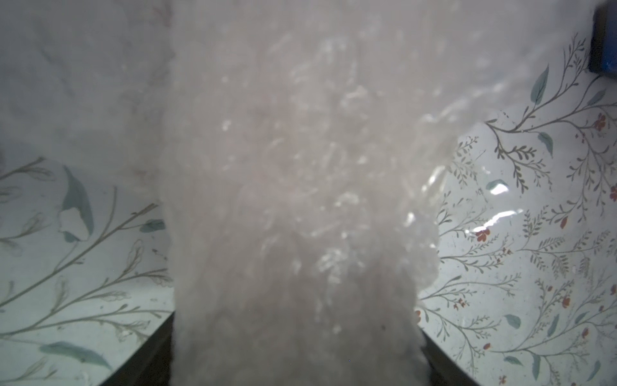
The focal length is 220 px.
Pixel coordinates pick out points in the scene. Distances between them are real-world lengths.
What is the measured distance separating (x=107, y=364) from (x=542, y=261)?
326 millimetres

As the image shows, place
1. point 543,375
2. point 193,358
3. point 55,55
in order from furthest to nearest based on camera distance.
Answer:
point 543,375 → point 55,55 → point 193,358

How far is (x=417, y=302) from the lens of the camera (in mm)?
160

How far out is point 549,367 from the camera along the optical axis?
20.6 cm

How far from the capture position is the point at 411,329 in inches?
2.94

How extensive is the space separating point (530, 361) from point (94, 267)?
350 mm

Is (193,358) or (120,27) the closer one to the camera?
(193,358)

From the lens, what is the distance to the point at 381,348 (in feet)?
0.263

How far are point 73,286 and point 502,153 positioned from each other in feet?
0.935

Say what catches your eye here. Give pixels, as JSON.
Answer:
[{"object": "bubble wrap", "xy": [293, 200]}]

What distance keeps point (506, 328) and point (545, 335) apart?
5.3cm

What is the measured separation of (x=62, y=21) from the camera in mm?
97

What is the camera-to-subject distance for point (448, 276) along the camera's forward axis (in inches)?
6.50

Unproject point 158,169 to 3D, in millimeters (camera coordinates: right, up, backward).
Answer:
(-71, 10, -112)

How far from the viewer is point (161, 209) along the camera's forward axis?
0.374 ft

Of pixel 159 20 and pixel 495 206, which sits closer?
pixel 159 20

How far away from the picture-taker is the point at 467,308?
174 millimetres

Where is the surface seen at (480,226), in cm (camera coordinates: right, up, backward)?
(14.4, -2.6, -16.7)
